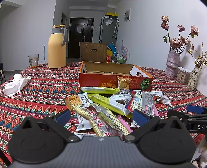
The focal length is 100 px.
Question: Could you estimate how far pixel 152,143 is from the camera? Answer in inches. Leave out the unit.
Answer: 1.9

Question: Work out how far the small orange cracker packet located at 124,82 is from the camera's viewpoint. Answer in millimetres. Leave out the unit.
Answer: 361

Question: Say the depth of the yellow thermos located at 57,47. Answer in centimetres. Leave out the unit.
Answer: 55.6

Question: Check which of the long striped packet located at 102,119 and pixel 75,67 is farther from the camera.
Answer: pixel 75,67

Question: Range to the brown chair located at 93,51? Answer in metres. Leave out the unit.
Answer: 1.250

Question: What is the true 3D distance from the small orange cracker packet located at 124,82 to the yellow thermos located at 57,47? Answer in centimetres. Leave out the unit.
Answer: 49.1

